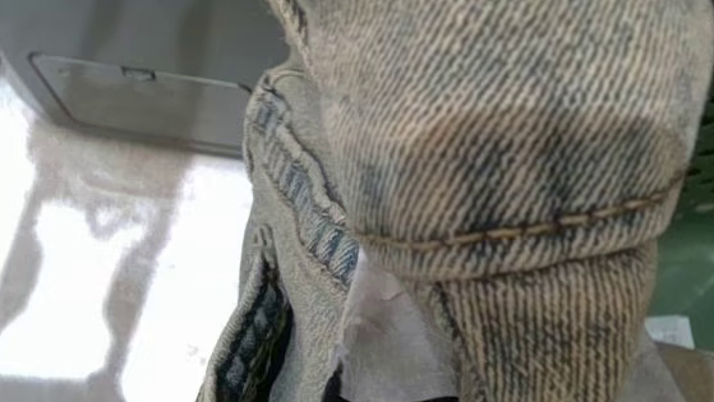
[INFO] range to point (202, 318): 26.8 inches
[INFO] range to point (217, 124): 26.1 inches
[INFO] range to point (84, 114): 26.8 inches
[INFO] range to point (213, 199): 28.2 inches
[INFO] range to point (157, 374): 26.1 inches
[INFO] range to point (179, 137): 27.3 inches
